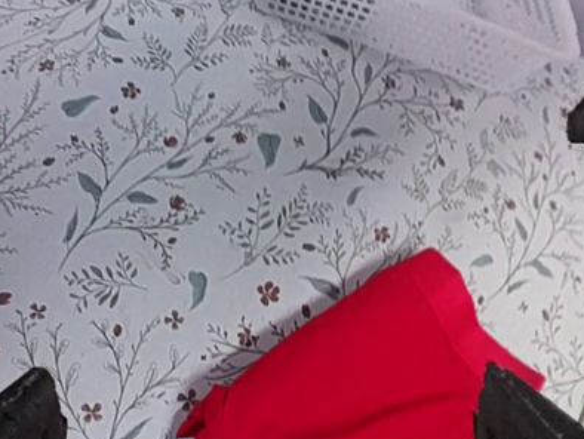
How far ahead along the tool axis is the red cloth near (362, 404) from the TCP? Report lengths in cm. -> 13.8
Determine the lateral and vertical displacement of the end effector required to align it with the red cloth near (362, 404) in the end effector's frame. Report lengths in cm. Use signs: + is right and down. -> [+6.3, +19.9]
